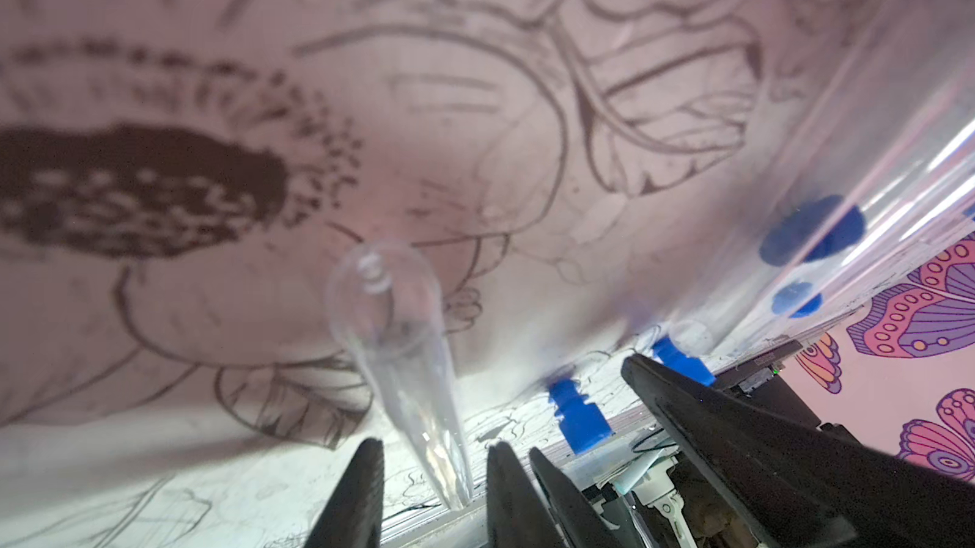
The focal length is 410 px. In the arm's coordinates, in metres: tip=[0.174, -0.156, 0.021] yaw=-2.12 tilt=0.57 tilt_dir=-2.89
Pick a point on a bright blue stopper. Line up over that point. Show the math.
Bright blue stopper: pixel (587, 428)
Spot straight below the gripper: (417, 408)
Offset right in the picture ≈ 0.053 m
Offset up in the picture ≈ -0.040 m
Picture right, in the arm's axes = (cos(yaw), sin(yaw)) = (cos(-2.12), sin(-2.12)) = (-0.522, -0.853)
Picture up, in the arm's axes = (-sin(yaw), cos(yaw)) = (0.853, -0.522)
Move = offset right * picture right + offset up * picture up = 0.053 * (-0.522, -0.853) + (-0.040) * (0.853, -0.522) = (-0.062, -0.024) m
New position = tip + move = (0.174, -0.156) + (-0.062, -0.024) = (0.112, -0.180) m
Length of the move = sqrt((-0.062)^2 + (-0.024)^2) = 0.066 m
Already lined up (within 0.02 m)? 0.066 >= 0.02, so no
